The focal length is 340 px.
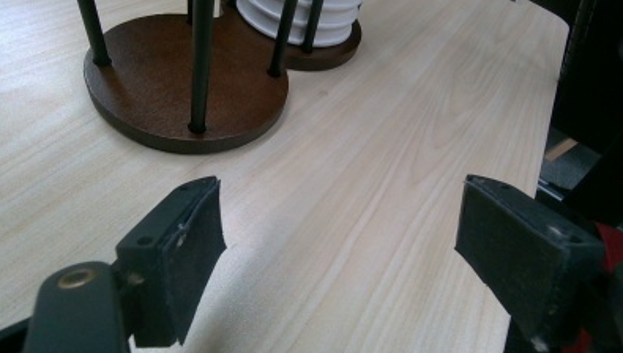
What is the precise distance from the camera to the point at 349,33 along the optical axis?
24.8cm

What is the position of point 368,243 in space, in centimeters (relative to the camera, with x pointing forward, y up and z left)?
(17.0, -3.3, -2.8)

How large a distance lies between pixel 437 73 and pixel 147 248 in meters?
0.276

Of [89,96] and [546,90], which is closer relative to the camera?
[89,96]

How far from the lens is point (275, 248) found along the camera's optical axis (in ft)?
0.508

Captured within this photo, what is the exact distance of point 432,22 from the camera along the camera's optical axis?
33.5 centimetres

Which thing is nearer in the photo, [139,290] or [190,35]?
[139,290]

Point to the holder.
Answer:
(186, 96)

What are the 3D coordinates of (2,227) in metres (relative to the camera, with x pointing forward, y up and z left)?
(0.129, -0.020, 0.118)

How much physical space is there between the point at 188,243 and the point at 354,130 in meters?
0.155

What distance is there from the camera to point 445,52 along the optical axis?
1.007 ft

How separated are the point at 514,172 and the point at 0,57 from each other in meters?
0.311

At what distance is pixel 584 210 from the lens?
44.3 cm

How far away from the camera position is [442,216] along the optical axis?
0.634 feet

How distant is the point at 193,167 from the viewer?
16.7 centimetres

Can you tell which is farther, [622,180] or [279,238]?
[622,180]

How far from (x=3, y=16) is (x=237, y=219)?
180mm

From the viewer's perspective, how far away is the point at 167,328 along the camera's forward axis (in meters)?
0.067
